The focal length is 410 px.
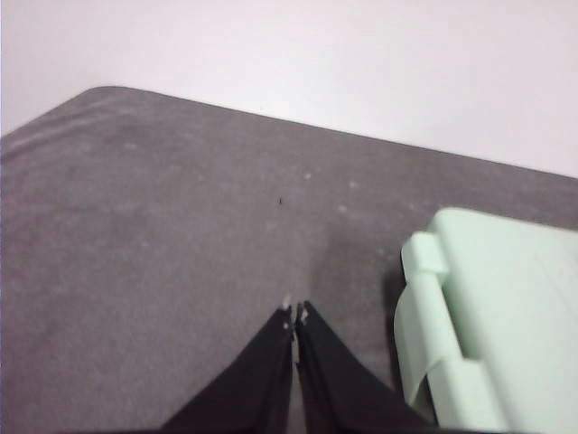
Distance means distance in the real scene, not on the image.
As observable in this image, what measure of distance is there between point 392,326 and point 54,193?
0.353m

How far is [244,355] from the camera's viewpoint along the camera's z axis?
89mm

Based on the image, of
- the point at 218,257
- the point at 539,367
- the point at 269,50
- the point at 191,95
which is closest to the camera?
the point at 539,367

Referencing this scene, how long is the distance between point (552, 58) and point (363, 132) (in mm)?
303

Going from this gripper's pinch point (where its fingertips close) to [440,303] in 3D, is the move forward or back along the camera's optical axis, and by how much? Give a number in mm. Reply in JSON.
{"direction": "forward", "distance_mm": 150}

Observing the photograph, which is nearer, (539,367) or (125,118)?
(539,367)

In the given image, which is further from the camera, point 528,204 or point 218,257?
point 528,204

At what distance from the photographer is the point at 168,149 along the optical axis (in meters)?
0.541

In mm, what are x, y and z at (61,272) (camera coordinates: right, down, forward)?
(-189, 44, 333)

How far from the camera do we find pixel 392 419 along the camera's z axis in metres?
0.067

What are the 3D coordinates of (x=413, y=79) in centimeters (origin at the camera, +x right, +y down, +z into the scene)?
(18.9, -22.2, 66.2)

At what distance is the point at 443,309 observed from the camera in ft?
0.882

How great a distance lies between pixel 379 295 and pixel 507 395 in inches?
6.96

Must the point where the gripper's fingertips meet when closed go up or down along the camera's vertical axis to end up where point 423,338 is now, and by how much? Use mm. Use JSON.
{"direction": "down", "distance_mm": 46}

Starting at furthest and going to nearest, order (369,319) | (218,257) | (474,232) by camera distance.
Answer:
1. (218,257)
2. (369,319)
3. (474,232)

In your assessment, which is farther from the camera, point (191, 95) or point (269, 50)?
point (191, 95)

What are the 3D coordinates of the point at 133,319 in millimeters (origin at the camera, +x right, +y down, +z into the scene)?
(-122, 76, 309)

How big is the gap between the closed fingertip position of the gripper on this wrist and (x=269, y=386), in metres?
0.045

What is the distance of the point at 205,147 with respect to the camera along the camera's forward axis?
0.566m

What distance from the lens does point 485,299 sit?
26.3 centimetres

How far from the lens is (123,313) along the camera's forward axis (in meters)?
0.312

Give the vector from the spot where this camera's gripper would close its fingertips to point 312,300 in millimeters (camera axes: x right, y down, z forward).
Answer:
(13, 43, 235)

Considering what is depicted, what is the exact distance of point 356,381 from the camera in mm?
78

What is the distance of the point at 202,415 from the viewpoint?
0.070 metres

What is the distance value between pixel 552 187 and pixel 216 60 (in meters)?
0.585

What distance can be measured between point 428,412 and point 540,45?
0.598 metres

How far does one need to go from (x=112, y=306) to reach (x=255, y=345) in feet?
0.854
